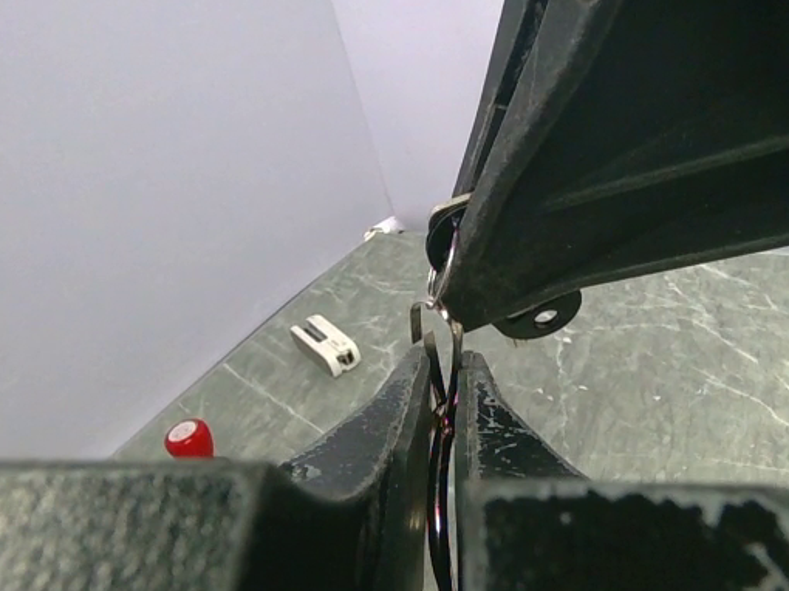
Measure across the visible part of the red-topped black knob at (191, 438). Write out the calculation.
Actual size ~ 3.7 cm
Opposite edges: (164, 441), (211, 436)
Size in the image = sqrt((211 - 164)**2 + (441 - 436)**2) = 47 px
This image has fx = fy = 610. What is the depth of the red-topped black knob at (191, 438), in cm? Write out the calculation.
Depth = focal length * actual size / size in the image = 610 * 3.7 / 47 = 48.0 cm
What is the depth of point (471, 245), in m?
0.117
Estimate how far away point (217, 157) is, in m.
0.707
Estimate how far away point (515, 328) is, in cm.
15.1
